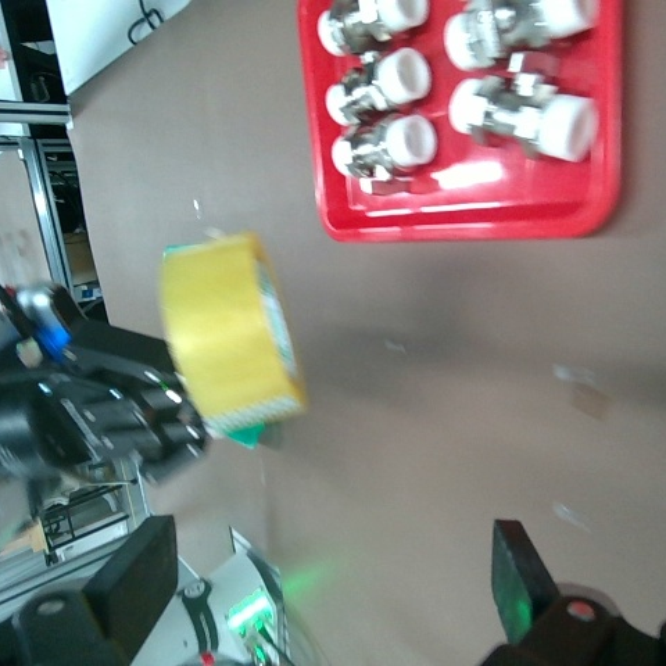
Question: What planar move lines the claw up with the tape seen at column 226, row 343, no forward motion (mm)? No need to be exact.
Answer: You'd go 66 mm left and 42 mm up.

Question: Need depth of the tape seen at column 226, row 343 from the camera. [mm] No need to be exact.
Answer: That's 280 mm.

